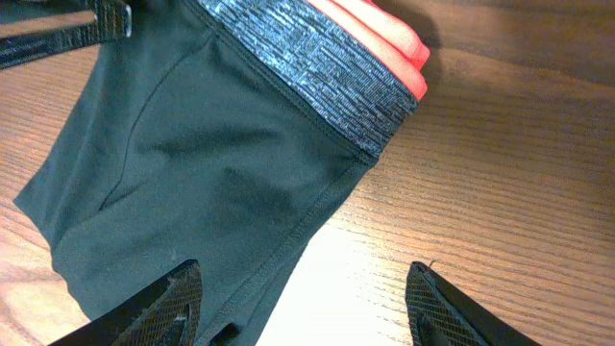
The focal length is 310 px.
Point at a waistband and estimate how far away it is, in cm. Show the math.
Pixel: (325, 65)
Edge pixels: (285, 82), (338, 25)
Apparent size = sqrt((338 - 285)^2 + (82 - 25)^2) = 78 px
True size ≈ 3.6 cm
Distance = focal length * true size / apparent size = 310 * 3.6 / 78 = 14.3 cm
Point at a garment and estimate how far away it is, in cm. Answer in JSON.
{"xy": [150, 172], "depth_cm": 20.0}
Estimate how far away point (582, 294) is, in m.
0.169
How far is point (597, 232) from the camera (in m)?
0.167
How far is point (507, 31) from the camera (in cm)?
17.4
